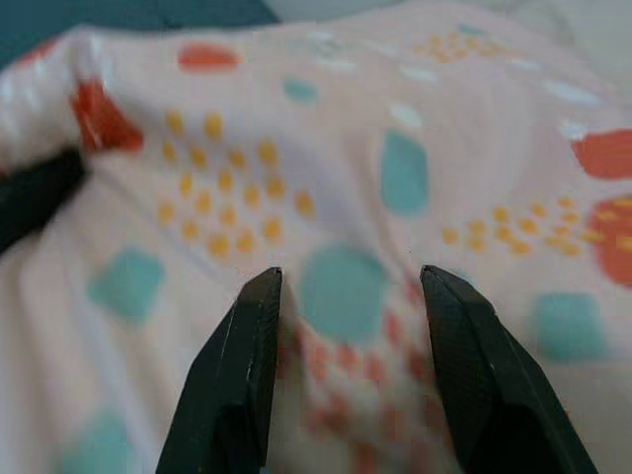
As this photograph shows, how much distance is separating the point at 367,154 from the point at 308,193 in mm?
22

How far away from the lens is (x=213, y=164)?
0.132m

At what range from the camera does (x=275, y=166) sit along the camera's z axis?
0.407ft

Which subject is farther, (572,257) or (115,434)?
(572,257)

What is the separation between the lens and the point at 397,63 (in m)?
0.177

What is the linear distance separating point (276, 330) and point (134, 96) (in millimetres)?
102

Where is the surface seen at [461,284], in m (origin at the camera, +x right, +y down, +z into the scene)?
(0.034, 0.012, 0.093)

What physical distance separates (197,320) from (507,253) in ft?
0.302

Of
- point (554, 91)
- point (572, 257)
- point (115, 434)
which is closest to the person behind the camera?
point (115, 434)

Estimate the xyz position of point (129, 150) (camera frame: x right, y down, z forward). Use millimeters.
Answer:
(-69, -31, 148)

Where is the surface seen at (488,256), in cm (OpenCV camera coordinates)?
(5.1, 0.7, 11.7)

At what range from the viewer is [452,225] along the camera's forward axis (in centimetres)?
12.2

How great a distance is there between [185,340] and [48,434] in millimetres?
36

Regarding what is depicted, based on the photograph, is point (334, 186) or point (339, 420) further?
point (334, 186)

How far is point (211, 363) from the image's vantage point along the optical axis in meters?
0.074

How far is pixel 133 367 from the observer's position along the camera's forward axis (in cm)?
10.2

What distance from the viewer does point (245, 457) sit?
0.243 ft

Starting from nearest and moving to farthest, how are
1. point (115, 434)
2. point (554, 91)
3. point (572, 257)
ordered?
point (115, 434)
point (572, 257)
point (554, 91)

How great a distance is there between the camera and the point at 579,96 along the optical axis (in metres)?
0.161

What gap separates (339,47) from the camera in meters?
0.177

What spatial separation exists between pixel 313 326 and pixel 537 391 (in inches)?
2.19

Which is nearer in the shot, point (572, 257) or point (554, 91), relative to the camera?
point (572, 257)

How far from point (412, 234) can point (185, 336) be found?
0.235 ft
